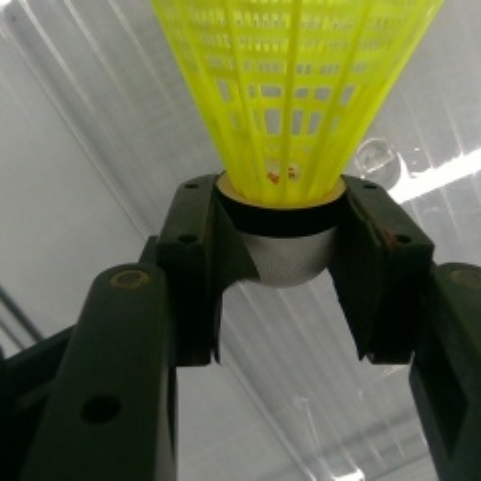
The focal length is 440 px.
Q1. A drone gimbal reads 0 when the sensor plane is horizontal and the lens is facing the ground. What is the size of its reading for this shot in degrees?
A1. 16

